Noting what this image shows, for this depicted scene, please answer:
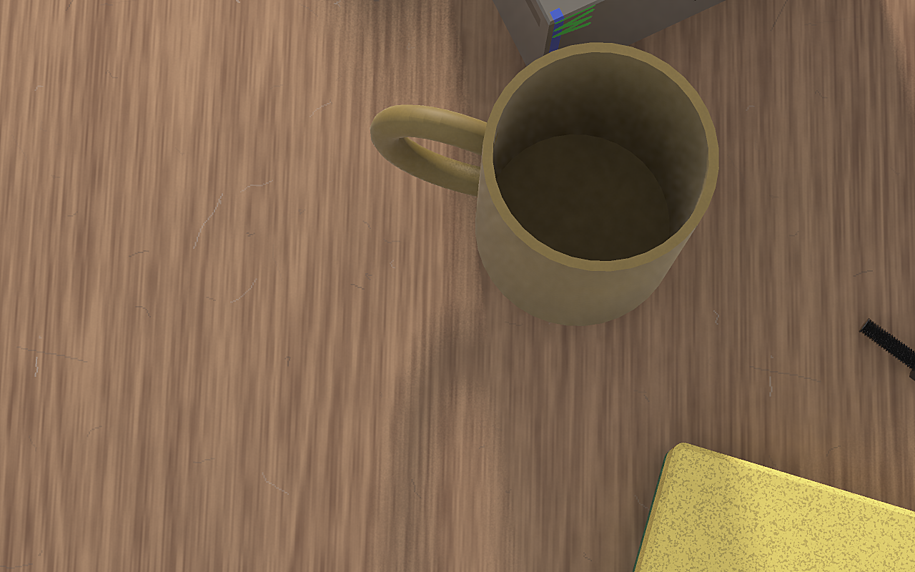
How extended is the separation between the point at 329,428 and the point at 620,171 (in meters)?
0.131

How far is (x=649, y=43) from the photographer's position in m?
0.610

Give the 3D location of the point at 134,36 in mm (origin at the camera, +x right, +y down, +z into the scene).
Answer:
(-112, -86, 608)

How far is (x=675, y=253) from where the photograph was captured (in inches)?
20.53

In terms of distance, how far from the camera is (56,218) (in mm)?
595

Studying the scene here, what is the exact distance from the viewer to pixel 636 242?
0.592 meters

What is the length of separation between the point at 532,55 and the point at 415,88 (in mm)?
44

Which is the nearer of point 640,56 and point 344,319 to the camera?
point 640,56

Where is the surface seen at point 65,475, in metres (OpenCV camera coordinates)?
(-0.129, 0.062, 0.578)

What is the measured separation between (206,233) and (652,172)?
15.2cm

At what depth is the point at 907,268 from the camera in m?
0.596

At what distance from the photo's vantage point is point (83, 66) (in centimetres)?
60.6

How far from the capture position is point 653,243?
59.2cm

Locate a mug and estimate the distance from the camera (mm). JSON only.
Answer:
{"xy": [573, 177], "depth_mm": 596}

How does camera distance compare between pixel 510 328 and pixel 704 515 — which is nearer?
pixel 704 515

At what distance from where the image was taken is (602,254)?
0.591m

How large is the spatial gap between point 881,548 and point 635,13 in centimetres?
18.9
